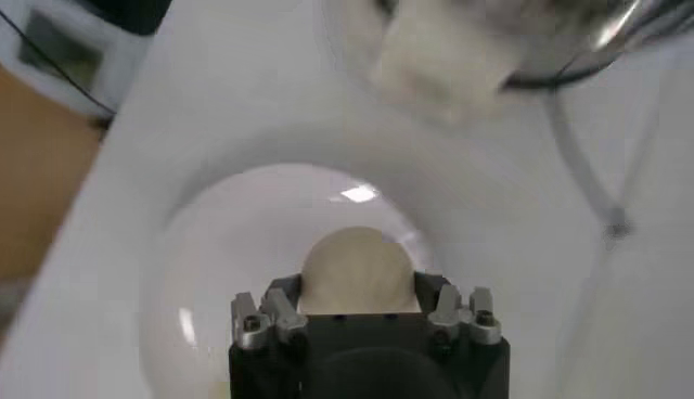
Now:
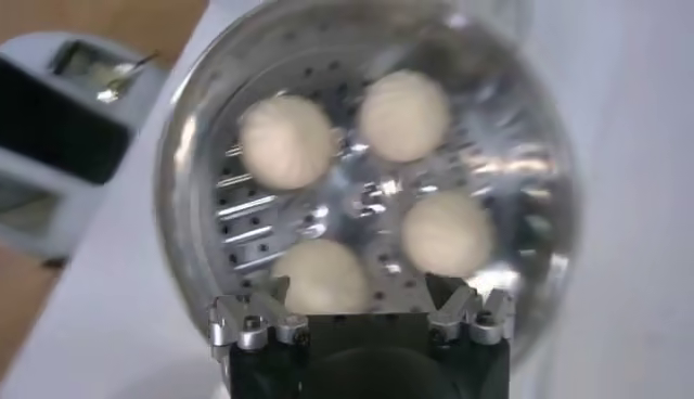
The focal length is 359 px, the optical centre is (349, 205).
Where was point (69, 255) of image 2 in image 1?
[116, 107]
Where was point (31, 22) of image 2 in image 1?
out of view
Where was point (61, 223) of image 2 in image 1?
[105, 74]
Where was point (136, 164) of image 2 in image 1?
out of view
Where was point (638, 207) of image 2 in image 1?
out of view
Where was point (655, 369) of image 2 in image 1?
out of view
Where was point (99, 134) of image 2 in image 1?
out of view
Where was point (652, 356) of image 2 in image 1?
out of view
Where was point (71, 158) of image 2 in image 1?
out of view
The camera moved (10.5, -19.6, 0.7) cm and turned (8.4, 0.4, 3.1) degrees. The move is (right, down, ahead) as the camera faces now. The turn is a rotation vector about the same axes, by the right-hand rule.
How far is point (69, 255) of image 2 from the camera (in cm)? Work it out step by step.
Match in image 1: (116, 107)
Lens distortion: small
Without the rotation = (116, 107) rotated by (-8.4, -0.4, -3.1) degrees = (115, 174)
Parallax in y = 174 - 255 = -81 px
Pixels from centre = 174 - 205 = -31 px
Depth = (focal length * move down - pixels from centre * move ahead) / parallax = (359 * (-19.6) - (-31) * 0.7) / (-81) = (-7036.4 - (-21.7)) / (-81) = -7014.7 / (-81) = 86.6 cm
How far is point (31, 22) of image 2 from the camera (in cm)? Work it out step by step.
Match in image 1: out of view, so can't triangulate
Estimated depth ~ 109.3 cm
